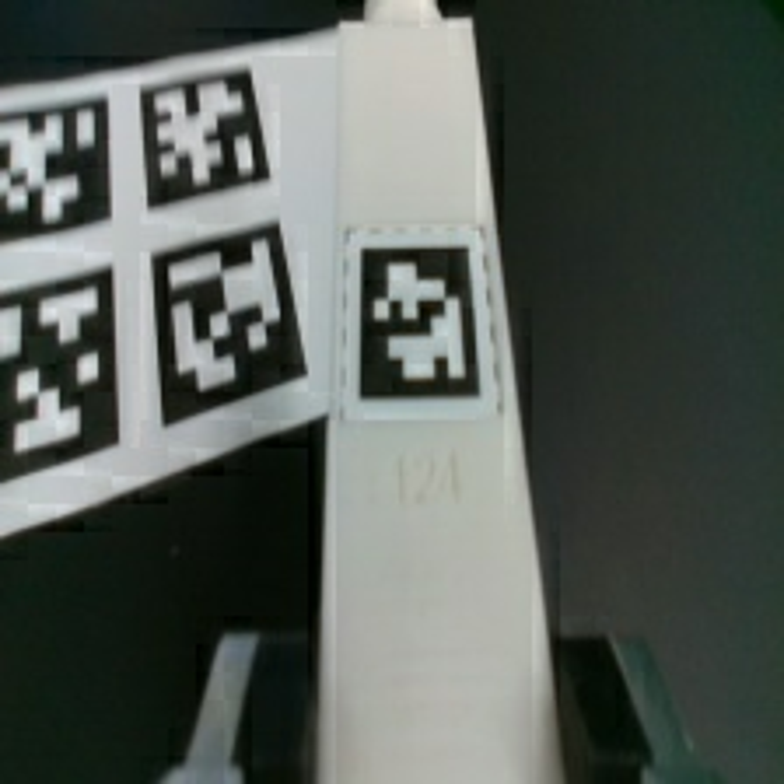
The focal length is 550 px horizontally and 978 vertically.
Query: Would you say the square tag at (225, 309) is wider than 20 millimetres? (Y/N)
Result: Y
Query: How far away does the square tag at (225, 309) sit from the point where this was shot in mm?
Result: approx. 203 millimetres
